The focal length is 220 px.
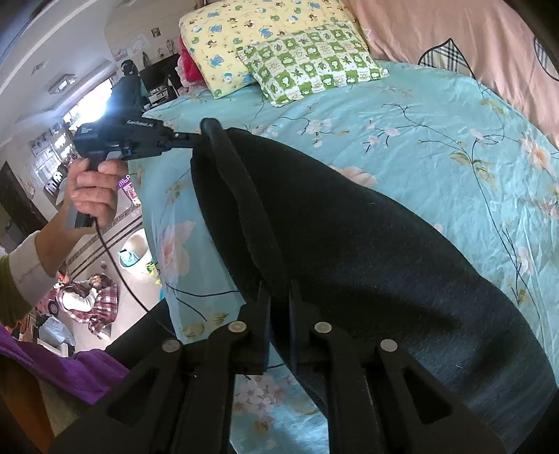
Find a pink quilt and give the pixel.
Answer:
[454, 30]

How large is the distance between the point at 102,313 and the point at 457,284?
168.8 cm

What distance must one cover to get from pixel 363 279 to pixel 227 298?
11.5cm

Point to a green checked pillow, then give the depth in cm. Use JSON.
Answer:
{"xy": [310, 62], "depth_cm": 41.3}

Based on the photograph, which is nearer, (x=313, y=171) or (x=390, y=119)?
(x=313, y=171)

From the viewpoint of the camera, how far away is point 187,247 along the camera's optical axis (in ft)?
0.74

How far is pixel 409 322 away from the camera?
0.350 ft

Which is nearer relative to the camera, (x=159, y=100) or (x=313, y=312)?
(x=313, y=312)

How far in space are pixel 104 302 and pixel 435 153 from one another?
1736 mm

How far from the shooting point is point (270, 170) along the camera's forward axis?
0.21 metres

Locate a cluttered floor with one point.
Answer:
(86, 296)

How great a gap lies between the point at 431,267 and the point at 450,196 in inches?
4.71

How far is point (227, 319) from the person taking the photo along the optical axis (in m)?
0.17

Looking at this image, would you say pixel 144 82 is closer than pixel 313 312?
No

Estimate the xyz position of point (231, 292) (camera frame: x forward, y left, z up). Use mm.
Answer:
(181, 41, -55)

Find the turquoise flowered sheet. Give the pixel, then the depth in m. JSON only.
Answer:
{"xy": [437, 157], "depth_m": 0.214}

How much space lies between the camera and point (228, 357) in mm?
61

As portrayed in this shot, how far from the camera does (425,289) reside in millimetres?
113

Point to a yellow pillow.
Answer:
[244, 38]

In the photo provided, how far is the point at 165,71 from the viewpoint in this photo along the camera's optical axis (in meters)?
1.76

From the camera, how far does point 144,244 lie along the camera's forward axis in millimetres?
1413

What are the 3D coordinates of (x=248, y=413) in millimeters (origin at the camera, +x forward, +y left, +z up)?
(113, 21, -134)
